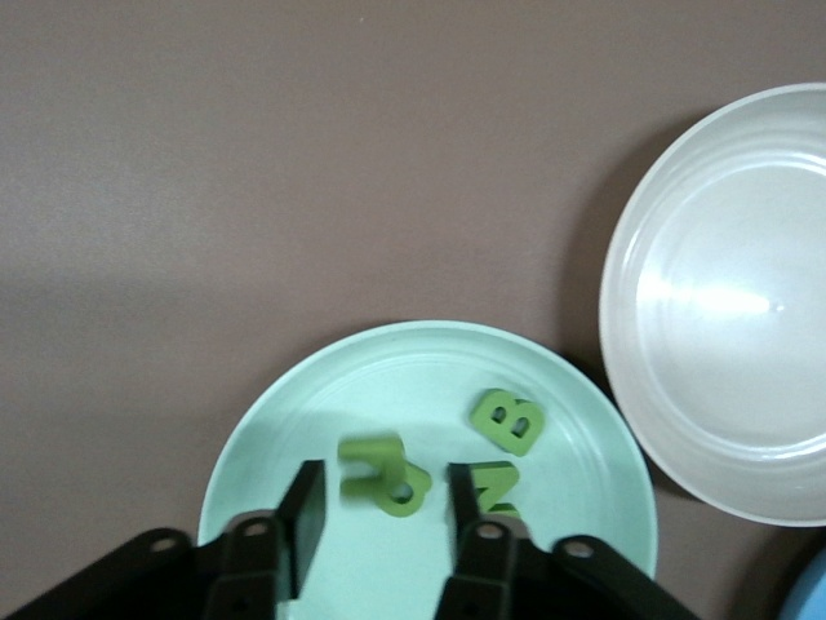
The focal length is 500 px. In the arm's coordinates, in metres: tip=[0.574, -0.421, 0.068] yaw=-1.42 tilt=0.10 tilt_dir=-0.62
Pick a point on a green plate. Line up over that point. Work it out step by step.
Green plate: at (323, 413)
Going straight down, the gripper lands at: (385, 449)
Gap right in the picture ≈ -0.028 m
Gap up in the picture ≈ 0.017 m
Picture right, in the arm's axes = (cos(yaw), sin(yaw)) = (cos(-1.42), sin(-1.42)) = (0.150, -0.989)
Picture up, in the arm's axes = (-sin(yaw), cos(yaw)) = (0.989, 0.150)
Move = gap right × picture right + gap up × picture up = -0.028 × (0.150, -0.989) + 0.017 × (0.989, 0.150) = (0.013, 0.030) m
Goal = tip + move = (0.574, -0.421) + (0.013, 0.030) = (0.587, -0.391) m
Length of the move = √(0.013² + 0.030²) = 0.033 m
Lined up before moving (within 0.02 m)? 0.033 ≥ 0.02, so no
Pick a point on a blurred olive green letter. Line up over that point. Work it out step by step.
Blurred olive green letter: at (383, 472)
Going straight down, the gripper lands at: (385, 449)
Gap right in the picture ≈ -0.001 m
Gap up in the picture ≈ -0.010 m
Picture right, in the arm's axes = (cos(yaw), sin(yaw)) = (cos(-1.42), sin(-1.42)) = (0.150, -0.989)
Picture up, in the arm's axes = (-sin(yaw), cos(yaw)) = (0.989, 0.150)
Move = gap right × picture right + gap up × picture up = -0.001 × (0.150, -0.989) + (-0.010) × (0.989, 0.150) = (-0.010, -0.001) m
Goal = tip + move = (0.574, -0.421) + (-0.010, -0.001) = (0.564, -0.422) m
Length of the move = √((-0.010)² + (-0.001)²) = 0.010 m
Lined up before moving (within 0.02 m)? 0.010 < 0.02, so yes
